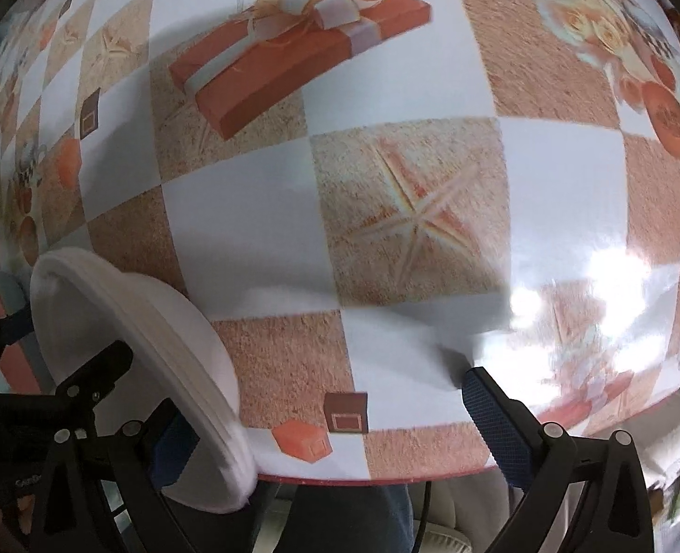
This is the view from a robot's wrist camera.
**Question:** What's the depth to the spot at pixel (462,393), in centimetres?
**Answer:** around 10.6 cm

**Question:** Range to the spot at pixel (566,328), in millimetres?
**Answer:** around 93 mm

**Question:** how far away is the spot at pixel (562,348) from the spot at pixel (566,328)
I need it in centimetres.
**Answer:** around 0.9 cm

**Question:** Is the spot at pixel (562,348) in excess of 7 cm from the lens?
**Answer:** yes

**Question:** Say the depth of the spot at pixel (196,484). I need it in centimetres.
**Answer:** around 9.5 cm

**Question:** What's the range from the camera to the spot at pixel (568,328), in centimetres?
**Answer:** around 9.2 cm

